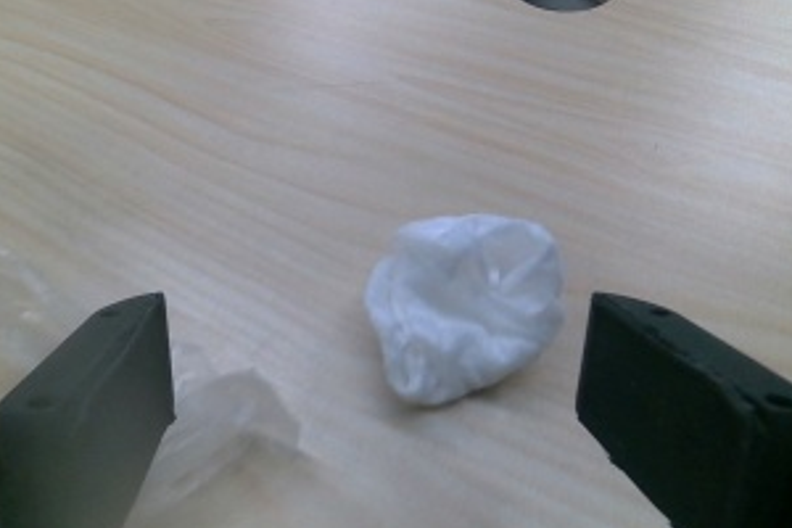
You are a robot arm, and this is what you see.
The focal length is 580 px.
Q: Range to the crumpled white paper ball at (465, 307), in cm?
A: 15.9 centimetres
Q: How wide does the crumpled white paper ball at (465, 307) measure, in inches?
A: 2.1 inches
